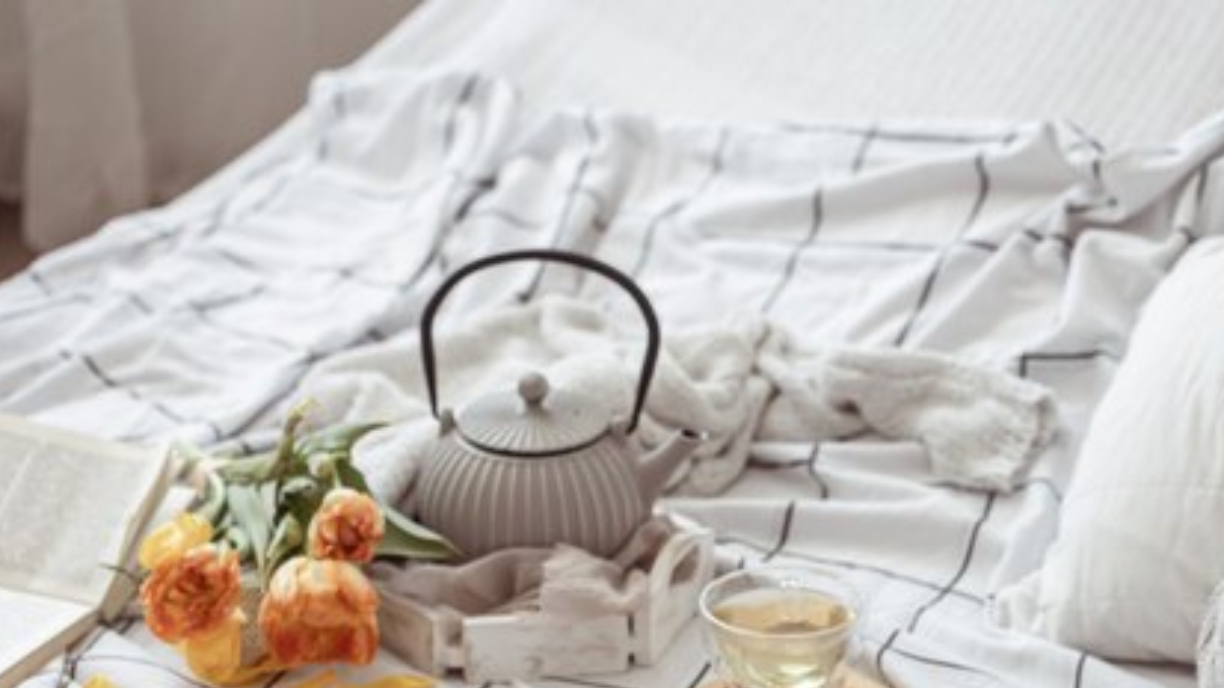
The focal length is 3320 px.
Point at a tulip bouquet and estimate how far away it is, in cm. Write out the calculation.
Position in the image: (277, 559)
Edges: (167, 642), (368, 487)
Size in the image = sqrt((368 - 167)**2 + (642 - 487)**2) = 254 px
Real size ~ 15.2 cm
Distance from the camera = focal length * real size / size in the image = 3320 * 15.2 / 254 = 198.7 cm
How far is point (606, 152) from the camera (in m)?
2.595
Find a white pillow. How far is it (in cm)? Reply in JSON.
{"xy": [1160, 473], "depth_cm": 207.7}
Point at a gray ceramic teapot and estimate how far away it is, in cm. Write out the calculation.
Position in the image: (540, 449)
Edges: (508, 547), (603, 262)
Size in the image = sqrt((603 - 508)**2 + (547 - 262)**2) = 300 px
Real size ~ 18.5 cm
Distance from the camera = focal length * real size / size in the image = 3320 * 18.5 / 300 = 204.7 cm
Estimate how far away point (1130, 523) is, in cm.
206.4
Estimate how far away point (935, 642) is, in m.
2.075
